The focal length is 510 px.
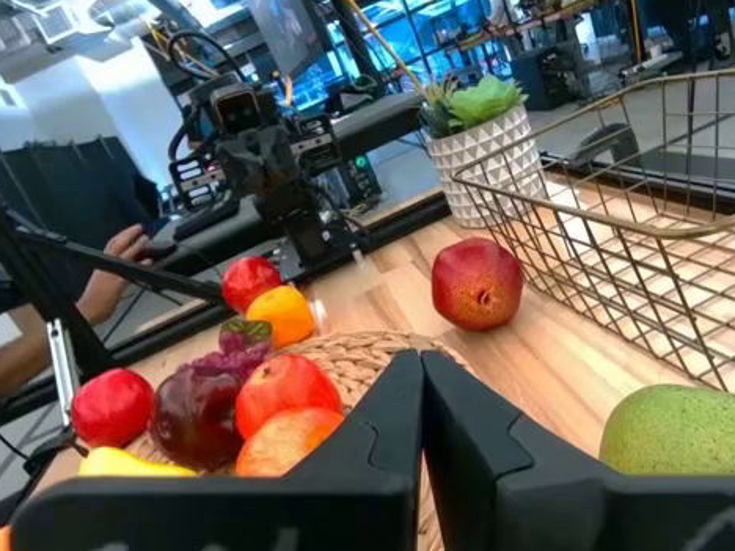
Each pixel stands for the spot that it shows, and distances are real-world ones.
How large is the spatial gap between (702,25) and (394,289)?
12.606 ft

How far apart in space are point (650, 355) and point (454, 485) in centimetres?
31.0

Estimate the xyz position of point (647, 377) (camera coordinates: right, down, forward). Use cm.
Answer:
(18.0, 6.5, 32.0)

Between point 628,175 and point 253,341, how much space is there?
45.1 cm

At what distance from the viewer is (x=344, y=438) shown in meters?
0.066

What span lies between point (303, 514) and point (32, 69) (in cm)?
560.0

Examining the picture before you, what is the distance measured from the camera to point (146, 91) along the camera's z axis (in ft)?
16.039

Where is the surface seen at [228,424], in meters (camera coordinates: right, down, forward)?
(-0.100, 0.107, 0.366)

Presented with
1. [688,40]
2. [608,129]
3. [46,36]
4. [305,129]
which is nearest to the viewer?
[305,129]

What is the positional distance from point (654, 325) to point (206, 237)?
0.854 m

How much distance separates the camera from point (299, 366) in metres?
0.343

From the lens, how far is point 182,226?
1.072 m

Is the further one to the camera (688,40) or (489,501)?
(688,40)

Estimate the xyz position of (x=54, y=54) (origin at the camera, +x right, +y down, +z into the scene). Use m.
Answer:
(-2.746, -1.941, 4.495)

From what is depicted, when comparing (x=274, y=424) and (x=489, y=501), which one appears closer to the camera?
(x=489, y=501)

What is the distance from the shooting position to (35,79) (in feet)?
14.781

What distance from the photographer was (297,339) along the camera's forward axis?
1.884ft

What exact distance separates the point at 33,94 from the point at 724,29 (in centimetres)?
539.5

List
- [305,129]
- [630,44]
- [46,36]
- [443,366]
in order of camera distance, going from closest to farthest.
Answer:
1. [443,366]
2. [305,129]
3. [630,44]
4. [46,36]

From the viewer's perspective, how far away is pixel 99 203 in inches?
161.28

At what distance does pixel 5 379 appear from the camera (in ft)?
2.538

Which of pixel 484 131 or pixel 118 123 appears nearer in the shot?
pixel 484 131

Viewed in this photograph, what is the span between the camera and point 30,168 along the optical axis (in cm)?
354.0
